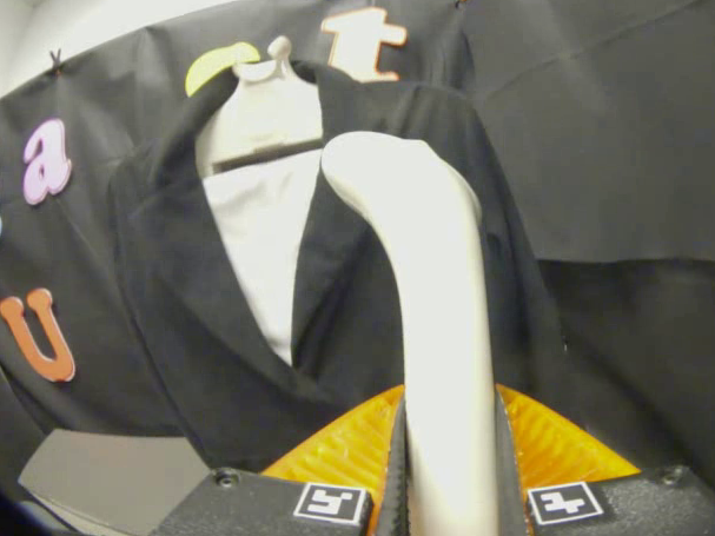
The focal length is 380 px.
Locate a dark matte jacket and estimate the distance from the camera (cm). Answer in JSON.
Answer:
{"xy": [189, 303], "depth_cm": 32.2}

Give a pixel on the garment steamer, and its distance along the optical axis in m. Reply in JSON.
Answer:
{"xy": [430, 326], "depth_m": 0.123}

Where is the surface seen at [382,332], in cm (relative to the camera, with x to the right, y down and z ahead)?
(2.1, 6.7, 34.1)

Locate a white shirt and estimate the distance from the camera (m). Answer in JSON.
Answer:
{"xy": [265, 244], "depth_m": 0.346}

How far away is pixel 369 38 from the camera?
0.774 metres

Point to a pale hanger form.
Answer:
[265,118]

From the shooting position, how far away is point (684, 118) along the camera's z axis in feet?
0.974

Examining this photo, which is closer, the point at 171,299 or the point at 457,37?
the point at 171,299

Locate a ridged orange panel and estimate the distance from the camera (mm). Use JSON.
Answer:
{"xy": [337, 450], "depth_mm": 101}

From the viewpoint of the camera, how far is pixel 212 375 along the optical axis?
34.7 centimetres

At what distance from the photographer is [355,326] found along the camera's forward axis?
0.341m

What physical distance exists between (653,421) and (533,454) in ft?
2.485

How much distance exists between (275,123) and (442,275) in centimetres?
30.5

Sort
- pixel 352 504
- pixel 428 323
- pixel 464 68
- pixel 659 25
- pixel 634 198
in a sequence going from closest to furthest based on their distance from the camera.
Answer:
pixel 352 504, pixel 428 323, pixel 659 25, pixel 634 198, pixel 464 68

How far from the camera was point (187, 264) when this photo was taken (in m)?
0.329

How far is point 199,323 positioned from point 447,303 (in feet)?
0.922

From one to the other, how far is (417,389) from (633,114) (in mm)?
525

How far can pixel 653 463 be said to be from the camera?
0.559m

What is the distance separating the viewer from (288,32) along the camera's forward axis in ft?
2.506

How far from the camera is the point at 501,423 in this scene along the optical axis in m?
0.107

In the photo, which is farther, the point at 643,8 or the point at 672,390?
the point at 672,390

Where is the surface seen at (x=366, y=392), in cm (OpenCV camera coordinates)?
(0.3, 13.6, 34.6)
